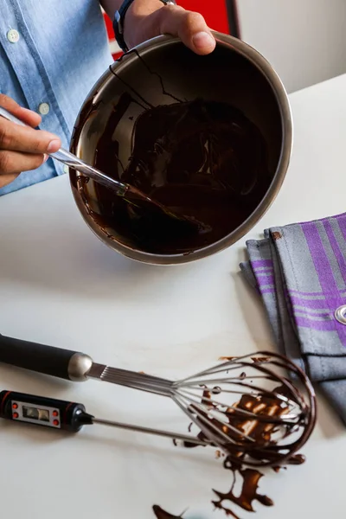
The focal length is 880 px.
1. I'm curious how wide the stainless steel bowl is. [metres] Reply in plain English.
The real width of the stainless steel bowl is roughly 0.215m.
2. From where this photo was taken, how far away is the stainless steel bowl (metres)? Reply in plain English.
The stainless steel bowl appears at a camera distance of 0.832m.
